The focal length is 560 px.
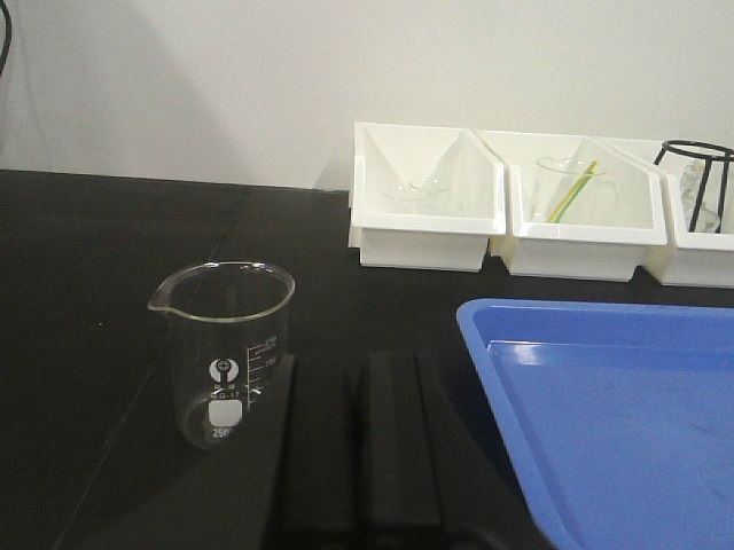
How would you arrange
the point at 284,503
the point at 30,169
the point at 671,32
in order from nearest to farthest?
1. the point at 284,503
2. the point at 671,32
3. the point at 30,169

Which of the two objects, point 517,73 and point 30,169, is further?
point 30,169

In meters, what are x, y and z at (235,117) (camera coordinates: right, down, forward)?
(-0.163, -0.189, 0.796)

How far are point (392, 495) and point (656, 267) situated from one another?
0.618 meters

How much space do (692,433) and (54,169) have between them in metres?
0.832

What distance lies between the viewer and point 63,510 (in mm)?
300

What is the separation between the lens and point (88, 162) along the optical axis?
0.825m

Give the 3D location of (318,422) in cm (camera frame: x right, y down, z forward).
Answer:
(-0.5, 2.7, 9.1)

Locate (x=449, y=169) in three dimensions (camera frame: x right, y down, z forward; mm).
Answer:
(124, -107, 729)

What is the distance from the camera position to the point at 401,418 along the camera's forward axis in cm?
8.8

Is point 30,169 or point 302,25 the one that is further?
point 30,169

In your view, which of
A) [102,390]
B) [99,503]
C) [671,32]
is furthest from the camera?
[671,32]

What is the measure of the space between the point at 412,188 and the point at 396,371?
66.1cm

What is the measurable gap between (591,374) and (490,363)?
10.2 cm

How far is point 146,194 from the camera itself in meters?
0.766

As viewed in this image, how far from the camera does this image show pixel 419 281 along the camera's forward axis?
1.871ft

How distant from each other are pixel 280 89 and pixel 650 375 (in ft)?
1.868

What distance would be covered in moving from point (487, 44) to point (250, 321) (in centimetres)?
59.1

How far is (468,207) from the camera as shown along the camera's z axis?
24.24 inches

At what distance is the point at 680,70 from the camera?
76.3 centimetres

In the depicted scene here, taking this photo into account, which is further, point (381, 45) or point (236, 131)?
point (236, 131)

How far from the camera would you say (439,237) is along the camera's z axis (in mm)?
575

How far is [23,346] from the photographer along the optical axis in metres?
0.430
